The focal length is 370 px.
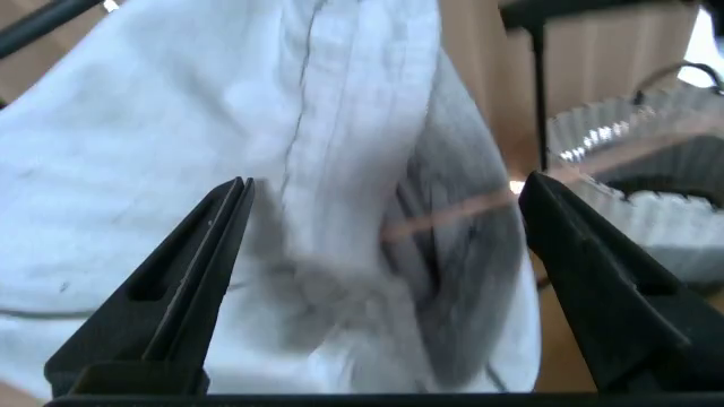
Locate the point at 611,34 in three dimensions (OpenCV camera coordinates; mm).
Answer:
(630, -423, 898)

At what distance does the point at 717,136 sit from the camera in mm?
736

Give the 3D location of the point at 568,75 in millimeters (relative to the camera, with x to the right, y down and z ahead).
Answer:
(543, -334, 936)

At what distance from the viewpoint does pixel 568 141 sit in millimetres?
827

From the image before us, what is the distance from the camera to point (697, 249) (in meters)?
0.588

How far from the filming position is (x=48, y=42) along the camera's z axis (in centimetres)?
52.4

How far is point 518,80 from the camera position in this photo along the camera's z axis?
88.5 centimetres

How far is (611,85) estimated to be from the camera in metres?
1.020

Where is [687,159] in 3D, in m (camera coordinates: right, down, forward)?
(0.732, -0.098, 0.802)

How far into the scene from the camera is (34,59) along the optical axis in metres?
0.534

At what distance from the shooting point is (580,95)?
3.285 ft

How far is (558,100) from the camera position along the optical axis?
982 mm
